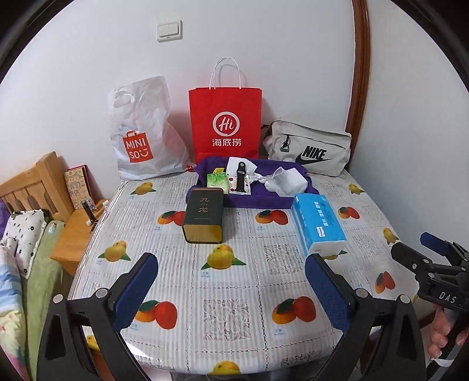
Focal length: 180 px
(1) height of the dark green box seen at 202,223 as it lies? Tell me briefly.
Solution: It's 6.3 cm tall.
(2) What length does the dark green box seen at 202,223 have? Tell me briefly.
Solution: Probably 12.9 cm.
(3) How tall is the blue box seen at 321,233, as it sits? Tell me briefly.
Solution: Its top is 6.0 cm up.
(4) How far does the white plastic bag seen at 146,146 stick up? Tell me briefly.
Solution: I'd say 31.1 cm.
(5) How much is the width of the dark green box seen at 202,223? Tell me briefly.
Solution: I'd put it at 7.7 cm.
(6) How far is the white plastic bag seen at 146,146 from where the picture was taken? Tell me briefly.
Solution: Estimated at 46.5 cm.
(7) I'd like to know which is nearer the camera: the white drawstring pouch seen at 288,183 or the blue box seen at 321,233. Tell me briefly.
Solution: It looks like the blue box is nearer.
